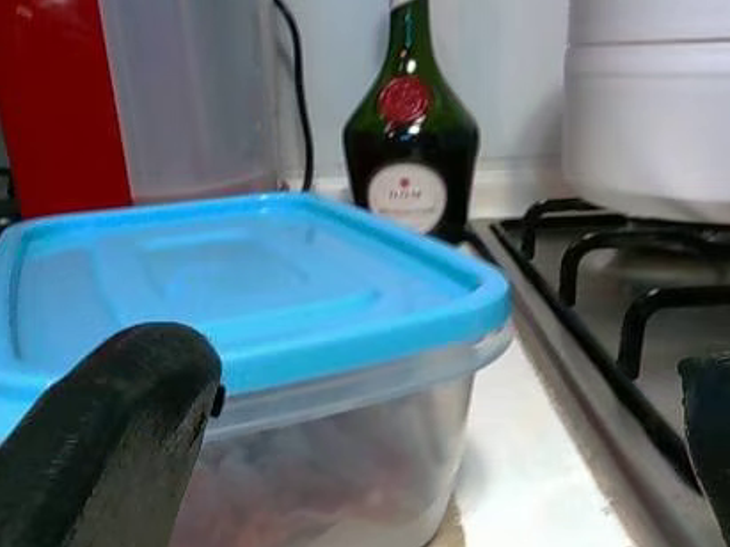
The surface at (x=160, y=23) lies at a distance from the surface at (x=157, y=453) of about 351mm.
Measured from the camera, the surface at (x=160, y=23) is 385mm away.
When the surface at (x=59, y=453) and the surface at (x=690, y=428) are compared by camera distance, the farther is the surface at (x=690, y=428).
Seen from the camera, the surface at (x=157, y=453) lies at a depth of 78mm.
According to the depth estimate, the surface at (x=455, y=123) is 501mm from the camera.
